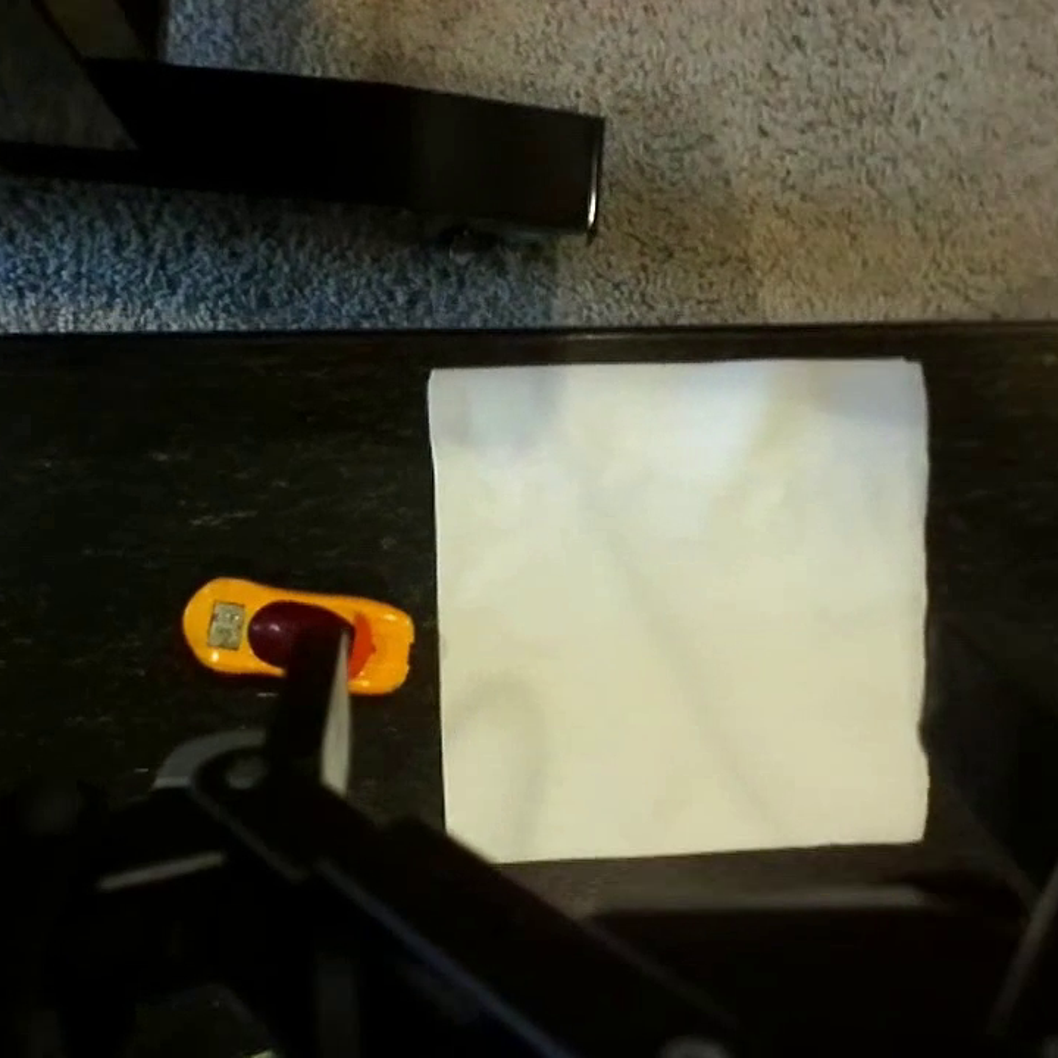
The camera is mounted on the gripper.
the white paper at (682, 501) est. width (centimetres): 16.5
